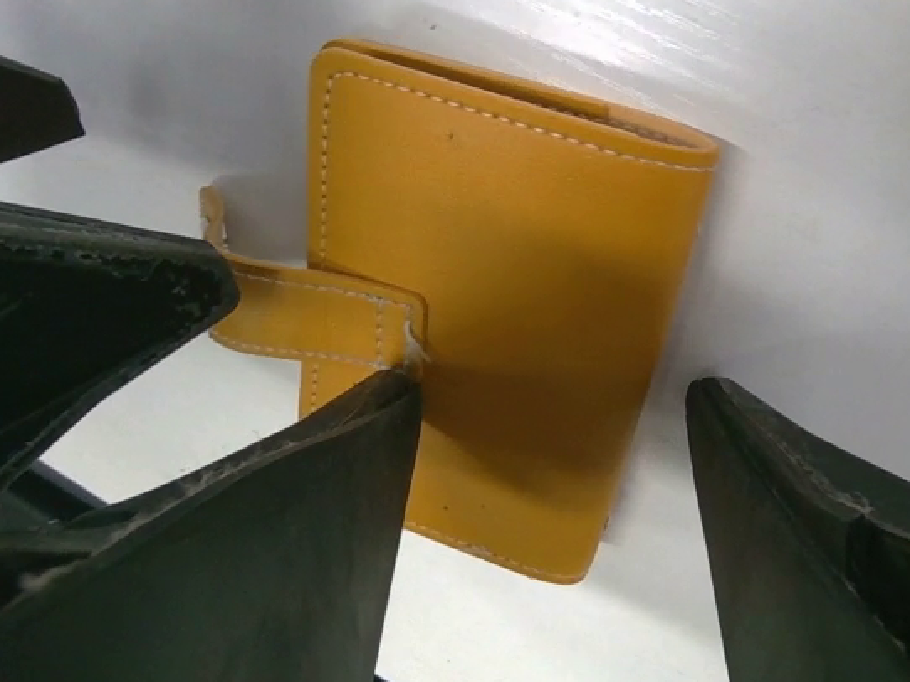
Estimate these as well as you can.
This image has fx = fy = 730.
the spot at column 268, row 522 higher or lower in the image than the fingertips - Lower.
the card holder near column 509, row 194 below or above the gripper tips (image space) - Above.
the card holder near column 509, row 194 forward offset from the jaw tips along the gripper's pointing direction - 1.5 centimeters.
